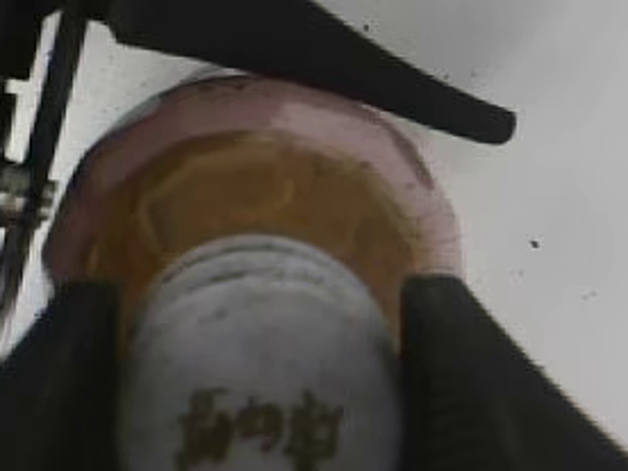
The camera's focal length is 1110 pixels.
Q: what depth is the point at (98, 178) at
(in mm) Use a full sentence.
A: Seen from the camera, the point at (98, 178) lies at a depth of 159 mm.
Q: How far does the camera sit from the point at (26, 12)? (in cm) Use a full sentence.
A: From the viewpoint of this photo, the point at (26, 12) is 16.6 cm away.
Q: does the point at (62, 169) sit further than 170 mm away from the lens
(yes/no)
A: Yes
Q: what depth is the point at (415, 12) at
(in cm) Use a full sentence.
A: The distance between the lens and the point at (415, 12) is 31.7 cm.
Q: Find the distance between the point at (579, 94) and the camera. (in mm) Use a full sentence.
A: The distance between the lens and the point at (579, 94) is 326 mm.
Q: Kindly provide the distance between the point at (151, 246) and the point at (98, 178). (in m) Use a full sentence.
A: The distance separating the point at (151, 246) and the point at (98, 178) is roughly 0.016 m.
